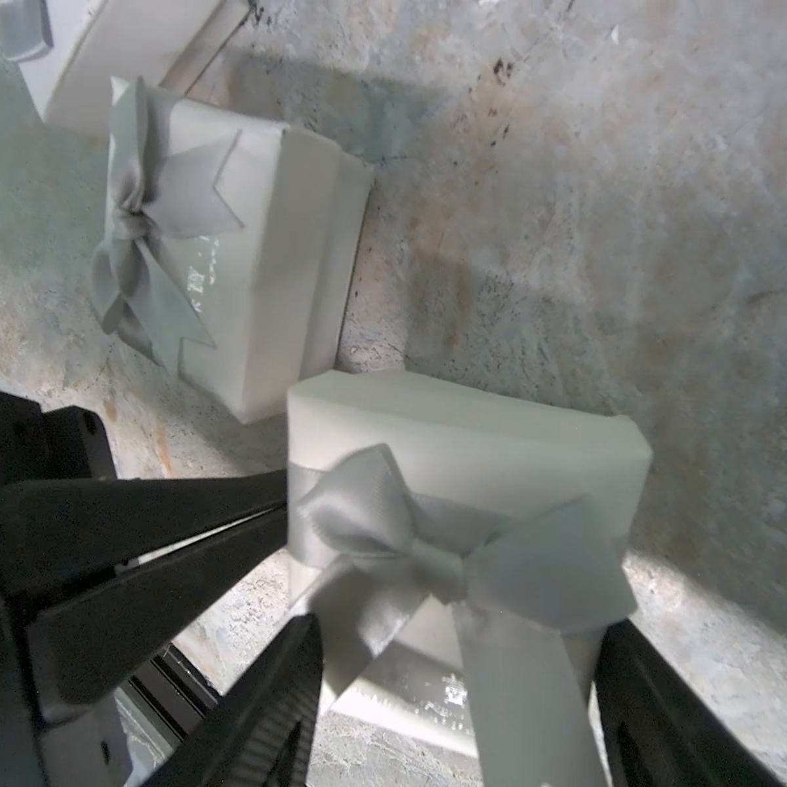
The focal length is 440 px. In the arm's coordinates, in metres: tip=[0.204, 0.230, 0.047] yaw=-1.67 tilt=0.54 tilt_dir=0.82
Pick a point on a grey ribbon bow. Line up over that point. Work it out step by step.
Grey ribbon bow: pixel (404, 546)
Going straight down, the gripper lands at: (449, 641)
Offset right in the picture: about -0.008 m
Offset up in the picture: about 0.021 m
Picture right, in the arm's axes = (cos(yaw), sin(yaw)) = (cos(-1.67), sin(-1.67)) = (-0.099, -0.995)
Picture up, in the arm's axes = (-sin(yaw), cos(yaw)) = (0.995, -0.099)
Move = offset right * picture right + offset up * picture up = -0.008 * (-0.099, -0.995) + 0.021 * (0.995, -0.099) = (0.022, 0.006) m
New position = tip + move = (0.204, 0.230) + (0.022, 0.006) = (0.226, 0.236) m
Length of the move = sqrt(0.022^2 + 0.006^2) = 0.023 m
Lined up already (within 0.02 m)? 0.023 >= 0.02, so no
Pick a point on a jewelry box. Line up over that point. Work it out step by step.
Jewelry box: pixel (460, 435)
Going straight down, the gripper lands at: (449, 641)
Offset right in the picture: about 0.001 m
Offset up in the picture: about 0.042 m
Picture right, in the arm's axes = (cos(yaw), sin(yaw)) = (cos(-1.67), sin(-1.67)) = (-0.099, -0.995)
Picture up, in the arm's axes = (-sin(yaw), cos(yaw)) = (0.995, -0.099)
Move = offset right * picture right + offset up * picture up = 0.001 * (-0.099, -0.995) + 0.042 * (0.995, -0.099) = (0.042, -0.005) m
New position = tip + move = (0.204, 0.230) + (0.042, -0.005) = (0.246, 0.225) m
Length of the move = sqrt(0.042^2 + (-0.005)^2) = 0.042 m
Lined up already (within 0.02 m)? 0.042 >= 0.02, so no
